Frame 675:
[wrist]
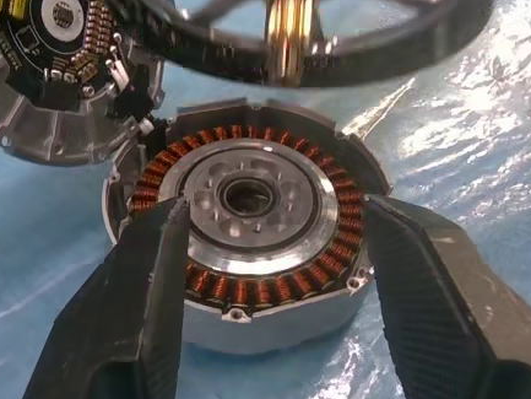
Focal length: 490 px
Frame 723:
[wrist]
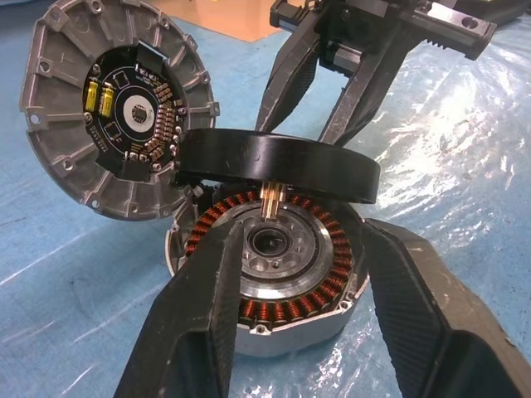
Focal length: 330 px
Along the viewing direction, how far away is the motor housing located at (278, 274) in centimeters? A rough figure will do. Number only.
14
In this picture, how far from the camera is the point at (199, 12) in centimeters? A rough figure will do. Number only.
48
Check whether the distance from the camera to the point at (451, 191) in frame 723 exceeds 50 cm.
no
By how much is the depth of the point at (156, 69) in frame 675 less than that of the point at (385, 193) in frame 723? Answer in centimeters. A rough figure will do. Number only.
5
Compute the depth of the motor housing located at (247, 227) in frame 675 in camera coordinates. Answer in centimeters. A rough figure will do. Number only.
15
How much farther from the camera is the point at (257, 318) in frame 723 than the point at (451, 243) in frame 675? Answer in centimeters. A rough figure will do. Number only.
5
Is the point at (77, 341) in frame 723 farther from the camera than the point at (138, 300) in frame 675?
yes
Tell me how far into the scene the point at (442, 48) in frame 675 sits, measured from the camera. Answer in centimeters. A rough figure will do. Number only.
10
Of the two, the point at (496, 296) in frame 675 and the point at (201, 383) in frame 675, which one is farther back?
point at (201, 383) in frame 675
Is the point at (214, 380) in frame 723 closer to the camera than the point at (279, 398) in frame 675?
yes
